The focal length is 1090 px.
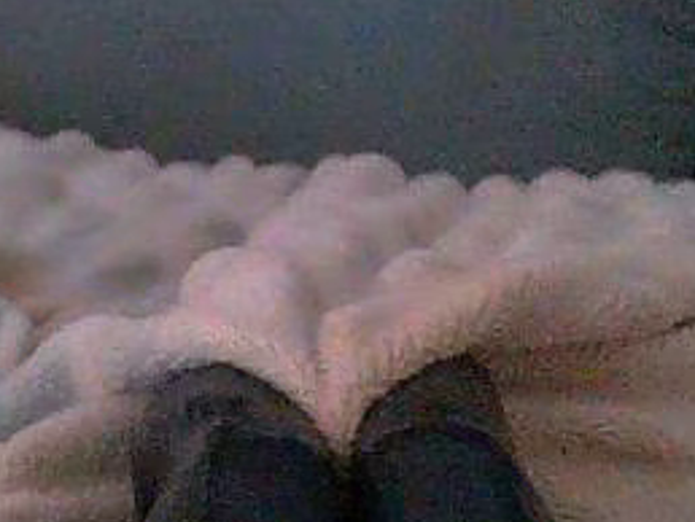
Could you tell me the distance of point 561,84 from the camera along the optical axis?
0.527 m

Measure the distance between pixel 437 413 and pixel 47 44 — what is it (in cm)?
50.9

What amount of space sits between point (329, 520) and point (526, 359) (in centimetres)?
4.9

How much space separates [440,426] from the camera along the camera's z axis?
77mm

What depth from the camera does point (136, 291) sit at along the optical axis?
0.149 m

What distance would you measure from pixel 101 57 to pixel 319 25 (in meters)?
0.113

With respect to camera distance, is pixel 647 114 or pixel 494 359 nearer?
pixel 494 359

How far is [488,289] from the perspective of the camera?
4.24 inches

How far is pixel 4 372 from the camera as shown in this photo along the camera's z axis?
0.397 feet

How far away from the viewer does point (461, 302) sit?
0.104m

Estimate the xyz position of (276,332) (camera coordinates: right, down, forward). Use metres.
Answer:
(-0.006, 0.006, 0.095)

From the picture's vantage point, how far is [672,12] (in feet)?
1.695

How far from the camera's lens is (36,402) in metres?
0.110

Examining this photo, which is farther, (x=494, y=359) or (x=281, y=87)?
(x=281, y=87)

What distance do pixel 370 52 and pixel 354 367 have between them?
45.1 cm

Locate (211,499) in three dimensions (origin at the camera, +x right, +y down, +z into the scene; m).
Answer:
(-0.009, 0.015, 0.068)

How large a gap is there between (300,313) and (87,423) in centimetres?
2.3

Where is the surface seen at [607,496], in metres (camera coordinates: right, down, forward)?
(0.026, 0.024, 0.112)

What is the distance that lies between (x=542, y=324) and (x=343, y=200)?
49 mm

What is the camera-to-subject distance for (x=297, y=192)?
16.5 centimetres
